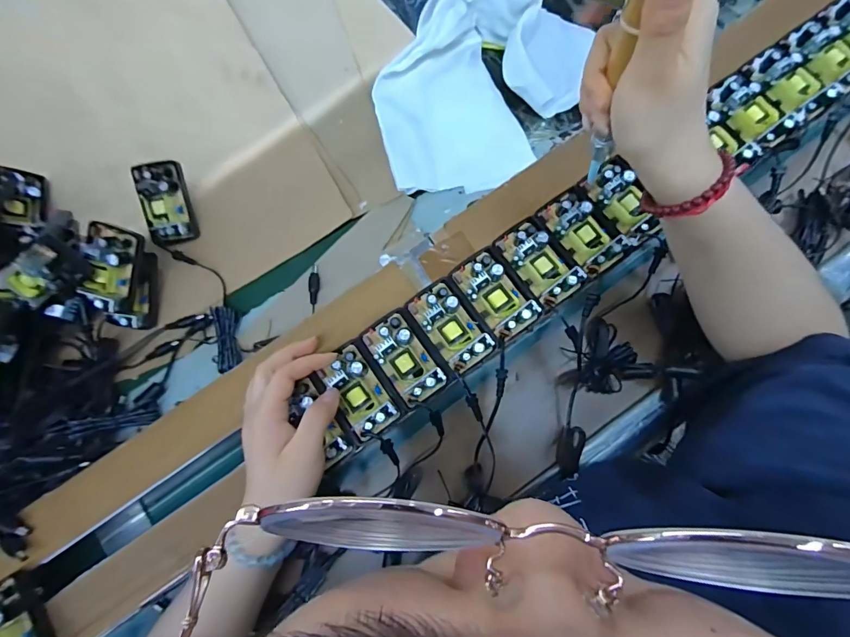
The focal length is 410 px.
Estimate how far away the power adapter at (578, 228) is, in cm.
36.4
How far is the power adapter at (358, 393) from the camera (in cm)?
34.5
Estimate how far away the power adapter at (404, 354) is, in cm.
35.2
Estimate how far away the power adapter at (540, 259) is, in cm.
36.3
